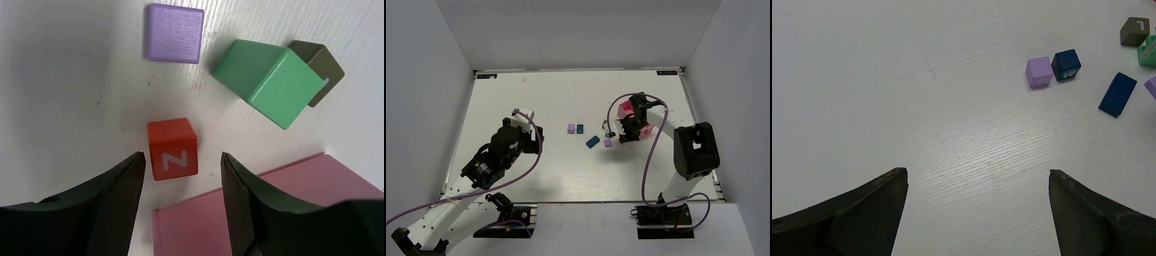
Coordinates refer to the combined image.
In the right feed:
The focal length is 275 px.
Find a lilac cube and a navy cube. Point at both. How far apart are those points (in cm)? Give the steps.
Lilac cube: pixel (1040, 72), depth ≈ 37.4 cm
Navy cube: pixel (1066, 64), depth ≈ 37.7 cm
Difference across the image ≈ 3.9 cm
Depth difference = 37.7 - 37.4 = 0.3 cm
Straight-line distance = sqrt(difference across the image^2 + depth difference^2) = sqrt(3.9^2 + 0.3^2) = 3.9 cm
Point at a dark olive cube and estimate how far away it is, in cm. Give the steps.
Pixel: (1134, 31)
Edge pixels: (1120, 32), (1149, 32)
Size in pixels = 1149 - 1120 = 29 px
True size ≈ 4.0 cm
Distance from the camera = focal length * true size / size in pixels = 275 * 4.0 / 29 = 37.9 cm
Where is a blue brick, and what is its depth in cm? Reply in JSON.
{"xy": [1117, 93], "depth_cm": 38.2}
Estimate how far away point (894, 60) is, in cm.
41.7
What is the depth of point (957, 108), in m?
0.395
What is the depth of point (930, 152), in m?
0.379
